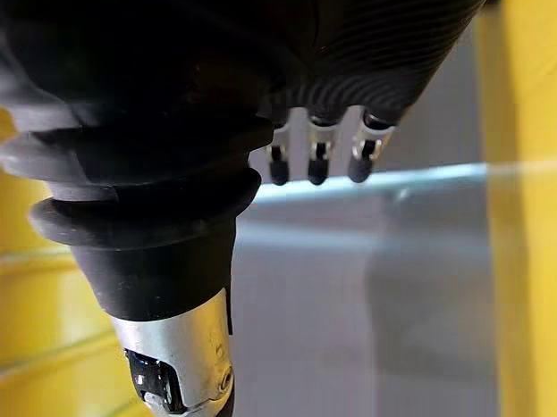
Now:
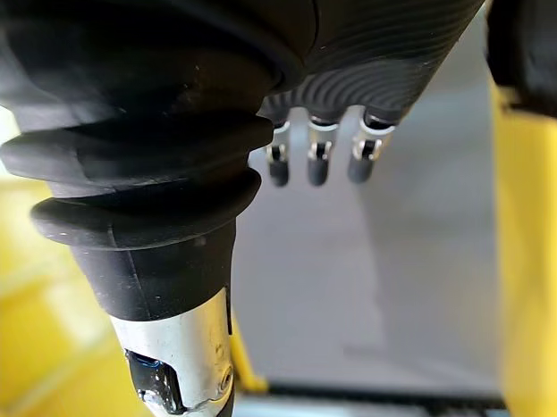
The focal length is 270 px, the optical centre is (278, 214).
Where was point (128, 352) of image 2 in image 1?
on the gripper
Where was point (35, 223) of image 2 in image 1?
on the gripper
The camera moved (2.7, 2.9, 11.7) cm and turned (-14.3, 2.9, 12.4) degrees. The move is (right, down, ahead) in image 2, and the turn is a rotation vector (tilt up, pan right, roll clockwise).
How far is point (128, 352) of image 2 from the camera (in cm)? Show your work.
Match in image 1: it moves with the camera, so can't triangulate
Depth ≈ 8.8 cm
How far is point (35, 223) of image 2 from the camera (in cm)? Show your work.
Match in image 1: it moves with the camera, so can't triangulate
Depth ≈ 6.1 cm
